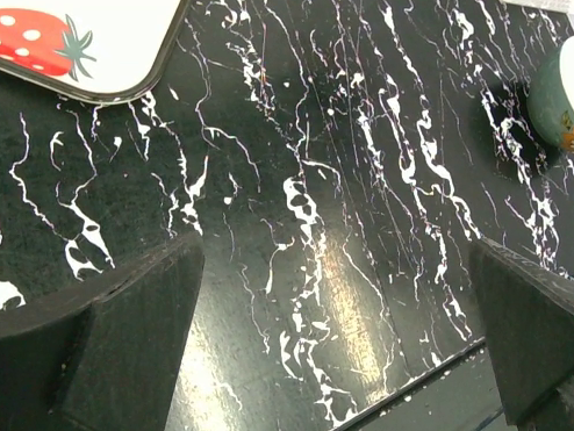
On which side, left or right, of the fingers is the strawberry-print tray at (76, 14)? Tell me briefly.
Confirmed: left.
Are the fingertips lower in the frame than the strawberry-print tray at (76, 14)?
Yes.
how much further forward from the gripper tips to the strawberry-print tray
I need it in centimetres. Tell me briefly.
Something like 23.1 centimeters.
